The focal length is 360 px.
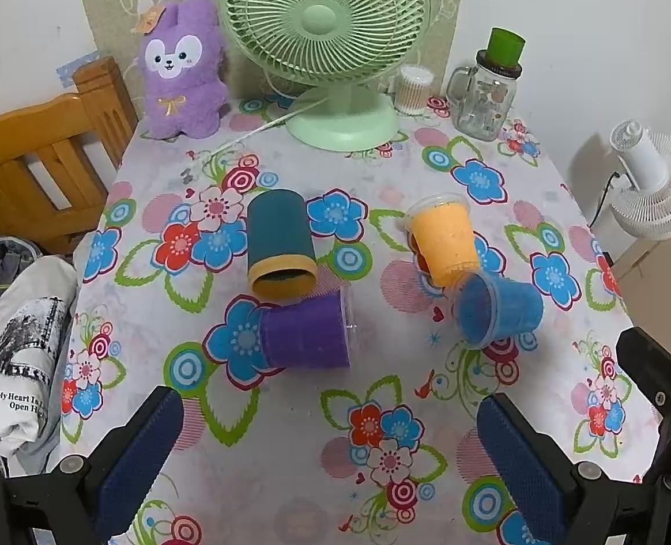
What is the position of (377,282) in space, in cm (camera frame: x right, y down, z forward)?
(4.5, 1.0, 37.7)

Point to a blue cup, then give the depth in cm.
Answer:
[498,309], 28.8 cm

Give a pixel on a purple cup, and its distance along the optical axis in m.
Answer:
(306, 330), 0.280 m

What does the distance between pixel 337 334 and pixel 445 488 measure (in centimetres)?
17.8

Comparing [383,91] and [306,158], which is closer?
[306,158]

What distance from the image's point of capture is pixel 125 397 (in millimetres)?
297

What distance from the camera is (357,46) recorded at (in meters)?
0.312

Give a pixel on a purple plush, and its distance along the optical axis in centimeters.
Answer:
[184,71], 41.0 centimeters

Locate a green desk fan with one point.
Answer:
(328, 31)

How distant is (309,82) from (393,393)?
359mm

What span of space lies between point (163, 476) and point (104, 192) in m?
0.632

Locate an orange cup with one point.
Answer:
(441, 238)

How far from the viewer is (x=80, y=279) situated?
1.790ft

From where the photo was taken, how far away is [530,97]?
0.599 meters

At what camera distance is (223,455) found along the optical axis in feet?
0.910

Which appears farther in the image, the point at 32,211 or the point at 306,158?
the point at 32,211

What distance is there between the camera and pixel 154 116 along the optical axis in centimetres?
45.6

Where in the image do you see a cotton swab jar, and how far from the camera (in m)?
[414, 89], 0.505 m

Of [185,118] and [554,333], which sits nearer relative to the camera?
[554,333]

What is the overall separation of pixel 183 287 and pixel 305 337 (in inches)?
6.72

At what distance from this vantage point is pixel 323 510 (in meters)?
0.257

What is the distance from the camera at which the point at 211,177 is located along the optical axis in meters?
0.454

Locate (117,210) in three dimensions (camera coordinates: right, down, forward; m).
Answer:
(-0.301, -0.089, 0.419)
